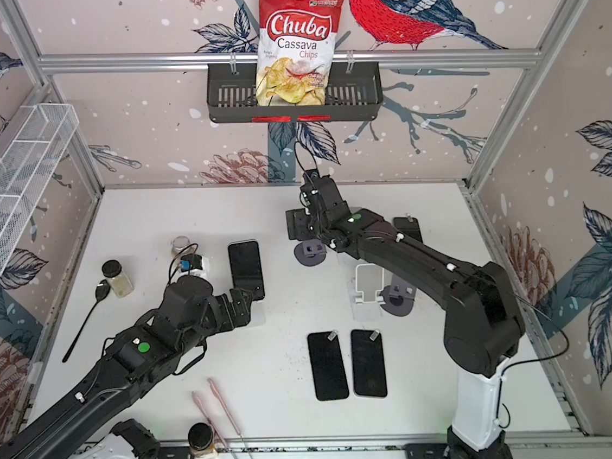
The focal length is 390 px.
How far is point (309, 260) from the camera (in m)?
1.051
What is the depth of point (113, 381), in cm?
49.6
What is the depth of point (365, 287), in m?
0.924
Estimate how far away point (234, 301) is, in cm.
69.4
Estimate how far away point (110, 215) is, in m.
1.184
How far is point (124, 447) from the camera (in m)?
0.629
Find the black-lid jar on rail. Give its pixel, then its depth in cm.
(201, 436), 69.4 cm
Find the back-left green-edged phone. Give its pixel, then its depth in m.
(246, 263), 0.899 m
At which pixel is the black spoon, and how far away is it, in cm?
(102, 288), 99.4 cm
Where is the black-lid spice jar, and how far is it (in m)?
(120, 284), 0.943 m
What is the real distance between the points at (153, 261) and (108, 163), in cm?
37.2
